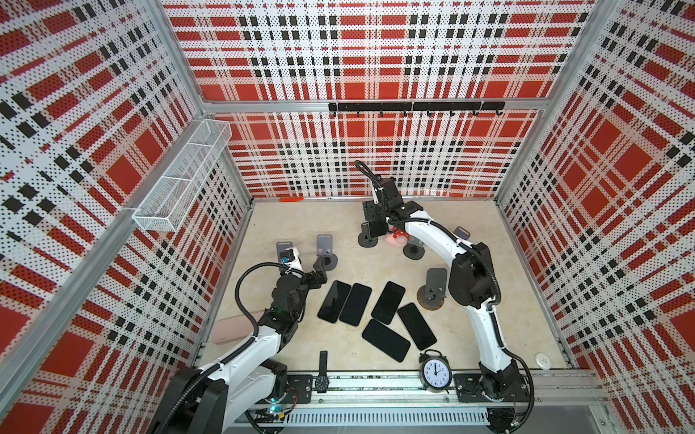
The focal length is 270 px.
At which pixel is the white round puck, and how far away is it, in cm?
(541, 359), 79.3 cm
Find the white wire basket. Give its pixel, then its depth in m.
(164, 207), 0.695 m
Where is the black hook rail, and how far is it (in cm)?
(357, 107), 89.4 cm
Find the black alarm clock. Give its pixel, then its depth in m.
(434, 371), 0.756 m
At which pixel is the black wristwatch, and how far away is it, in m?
(322, 381), 0.760 m
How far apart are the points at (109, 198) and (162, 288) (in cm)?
28.4
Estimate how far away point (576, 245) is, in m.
0.827
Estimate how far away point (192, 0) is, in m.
0.710
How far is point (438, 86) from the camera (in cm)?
88.3
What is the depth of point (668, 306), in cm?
58.3
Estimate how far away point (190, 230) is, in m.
0.871
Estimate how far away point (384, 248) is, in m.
1.059
